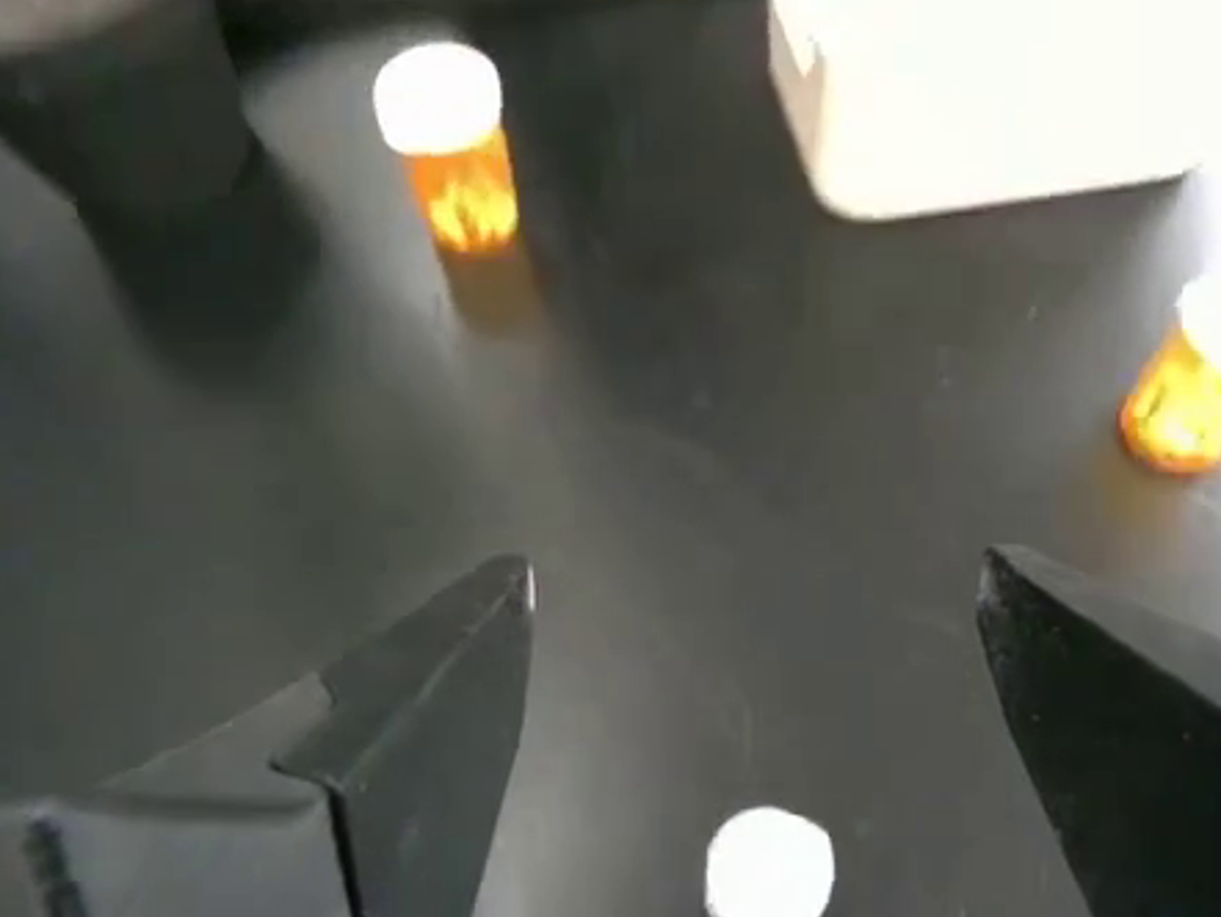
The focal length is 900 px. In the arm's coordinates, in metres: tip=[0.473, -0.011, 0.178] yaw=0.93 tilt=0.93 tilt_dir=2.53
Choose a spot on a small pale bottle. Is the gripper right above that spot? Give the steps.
Small pale bottle: at (769, 868)
Going straight down, the gripper lands at: (752, 804)
Error right in the image: about 0.003 m
Error up in the image: about -0.014 m
Image right, in the arm's axes = (cos(yaw), sin(yaw)) = (cos(0.93), sin(0.93)) = (0.598, 0.802)
Image up, in the arm's axes = (-sin(yaw), cos(yaw)) = (-0.802, 0.598)
Move = error right * image right + error up * image up = 0.003 * (0.598, 0.802) + (-0.014) * (-0.802, 0.598) = (0.013, -0.006) m
Goal = tip + move = (0.473, -0.011) + (0.013, -0.006) = (0.486, -0.017) m
Distance to move = sqrt(0.013^2 + (-0.006)^2) = 0.014 m
Lined up (within 0.02 m)? 0.014 < 0.02, so yes
